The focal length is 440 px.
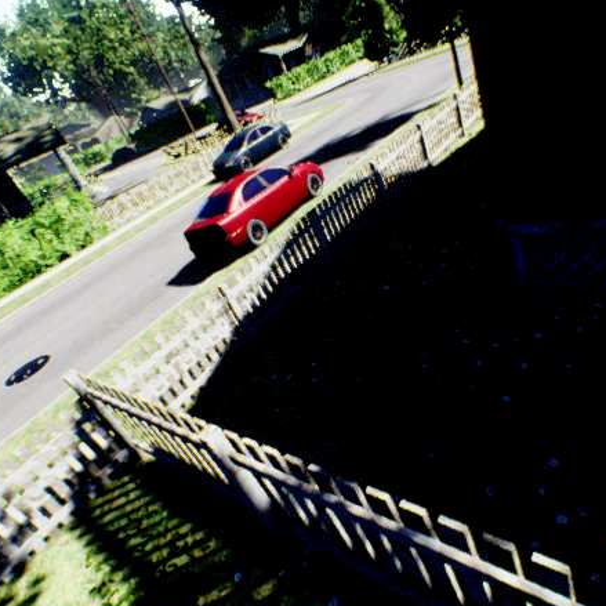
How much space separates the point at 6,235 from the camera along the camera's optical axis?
19388mm

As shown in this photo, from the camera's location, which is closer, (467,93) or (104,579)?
(104,579)

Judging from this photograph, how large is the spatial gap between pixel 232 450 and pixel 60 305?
532 inches

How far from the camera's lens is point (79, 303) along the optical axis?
47.6 ft

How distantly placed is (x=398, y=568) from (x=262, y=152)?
72.3ft

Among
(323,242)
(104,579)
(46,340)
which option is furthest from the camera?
(46,340)

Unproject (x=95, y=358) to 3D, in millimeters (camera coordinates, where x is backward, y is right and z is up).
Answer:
(-10347, -4641, -1250)

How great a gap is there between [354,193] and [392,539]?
8.02 m

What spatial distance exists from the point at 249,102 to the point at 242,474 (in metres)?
69.5

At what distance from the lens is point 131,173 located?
4624cm

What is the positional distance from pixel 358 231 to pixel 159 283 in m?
6.28

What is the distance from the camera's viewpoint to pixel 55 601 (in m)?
5.08

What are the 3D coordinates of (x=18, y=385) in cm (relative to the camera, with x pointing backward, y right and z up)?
(-1075, -655, -193)

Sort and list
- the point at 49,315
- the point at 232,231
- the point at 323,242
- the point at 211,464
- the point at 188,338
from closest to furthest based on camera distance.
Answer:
the point at 211,464 → the point at 188,338 → the point at 323,242 → the point at 232,231 → the point at 49,315

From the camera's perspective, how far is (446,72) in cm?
2479

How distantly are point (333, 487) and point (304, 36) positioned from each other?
6865 cm

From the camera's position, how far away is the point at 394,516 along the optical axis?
2659 millimetres

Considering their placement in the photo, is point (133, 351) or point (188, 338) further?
point (133, 351)

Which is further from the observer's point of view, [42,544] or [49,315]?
[49,315]

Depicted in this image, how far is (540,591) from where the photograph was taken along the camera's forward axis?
2082mm

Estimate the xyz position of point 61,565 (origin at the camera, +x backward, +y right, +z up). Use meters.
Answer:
(-5.49, -2.87, -3.15)

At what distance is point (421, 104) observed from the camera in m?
20.2

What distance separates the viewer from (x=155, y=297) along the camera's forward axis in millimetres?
12197
